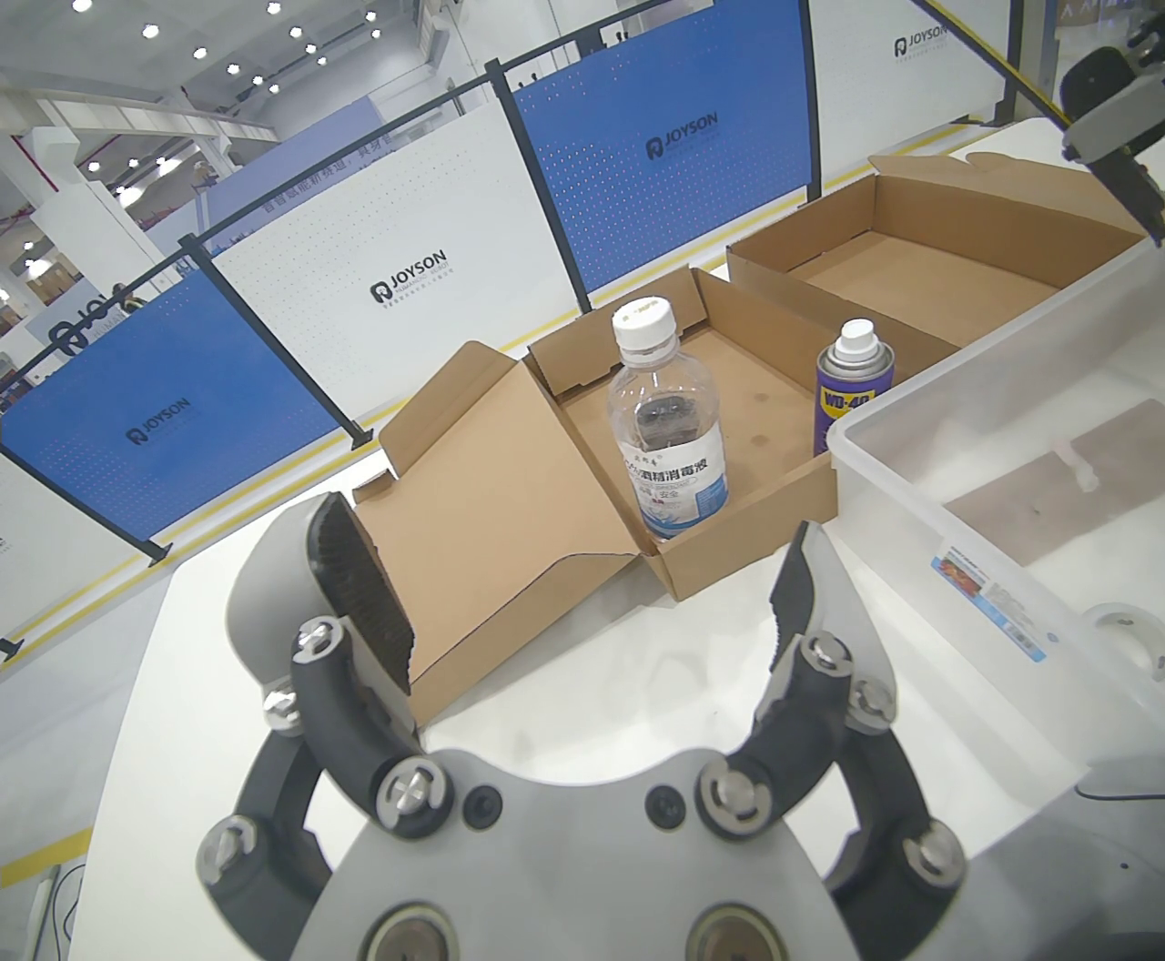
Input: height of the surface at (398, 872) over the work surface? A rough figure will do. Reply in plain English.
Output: Its height is 230 millimetres.
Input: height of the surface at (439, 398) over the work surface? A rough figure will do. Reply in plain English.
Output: Its height is 65 millimetres.
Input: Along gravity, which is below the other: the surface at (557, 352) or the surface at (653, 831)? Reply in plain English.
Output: The surface at (557, 352) is lower.
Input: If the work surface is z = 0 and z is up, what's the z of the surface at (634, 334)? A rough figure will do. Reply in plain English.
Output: It's 179 millimetres up.
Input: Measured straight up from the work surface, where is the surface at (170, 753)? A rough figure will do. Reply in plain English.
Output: It's 0 millimetres up.
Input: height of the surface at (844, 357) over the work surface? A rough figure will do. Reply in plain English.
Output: It's 103 millimetres up.
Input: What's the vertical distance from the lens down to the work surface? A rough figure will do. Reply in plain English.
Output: It's 289 millimetres up.
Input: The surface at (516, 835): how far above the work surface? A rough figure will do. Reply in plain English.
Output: It's 224 millimetres up.
